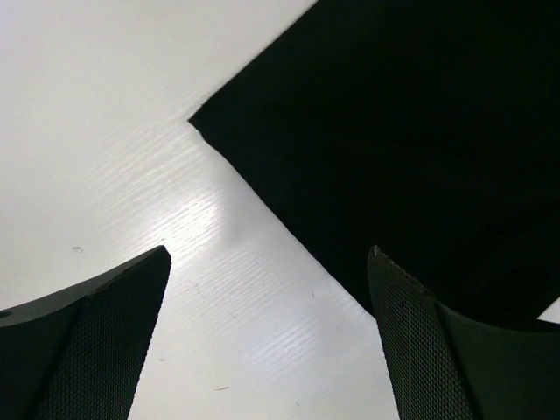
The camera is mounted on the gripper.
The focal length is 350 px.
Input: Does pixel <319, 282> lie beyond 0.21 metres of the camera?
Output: yes
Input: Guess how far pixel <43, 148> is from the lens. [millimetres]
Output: around 263 millimetres
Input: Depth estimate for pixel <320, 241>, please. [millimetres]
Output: around 278 millimetres
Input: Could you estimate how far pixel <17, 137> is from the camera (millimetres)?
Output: around 261 millimetres
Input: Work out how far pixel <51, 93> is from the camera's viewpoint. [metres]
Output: around 0.257 metres
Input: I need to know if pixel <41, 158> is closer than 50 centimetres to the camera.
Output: yes
